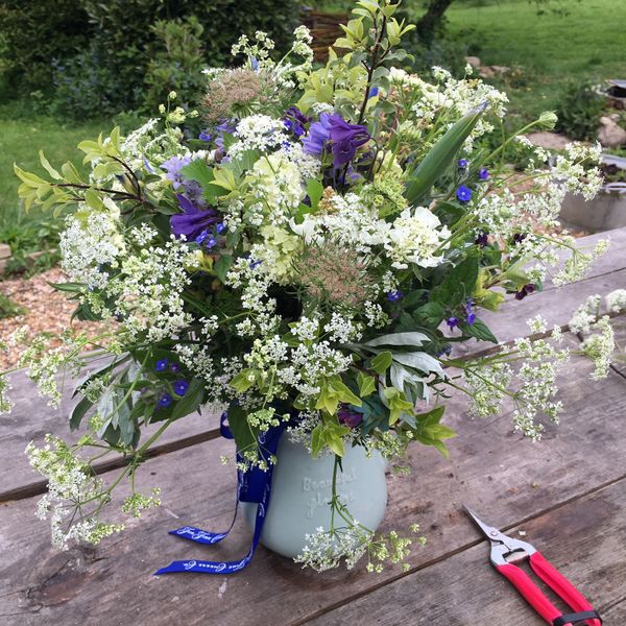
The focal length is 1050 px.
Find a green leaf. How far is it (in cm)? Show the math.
Pixel: (440, 157)
Endpoints: (407, 199), (480, 106)
Apparent span = sqrt((480 - 407)^2 + (199 - 106)^2) = 118 px
True span: about 10.3 cm
Depth = focal length * true span / apparent span = 1050 * 10.3 / 118 = 91.7 cm
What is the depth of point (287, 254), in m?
0.88
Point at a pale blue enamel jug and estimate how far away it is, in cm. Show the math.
Pixel: (315, 495)
Endpoints: (246, 522), (385, 467)
Apparent span = sqrt((385 - 246)^2 + (522 - 467)^2) = 149 px
True span: about 14.9 cm
Depth = focal length * true span / apparent span = 1050 * 14.9 / 149 = 105.0 cm
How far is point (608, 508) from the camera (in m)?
1.15
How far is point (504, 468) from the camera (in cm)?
120.7
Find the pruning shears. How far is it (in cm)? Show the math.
Pixel: (544, 572)
Endpoints: (463, 507), (599, 625)
Apparent span = sqrt((599 - 463)^2 + (625 - 507)^2) = 180 px
True span: about 18.1 cm
Depth = focal length * true span / apparent span = 1050 * 18.1 / 180 = 105.6 cm
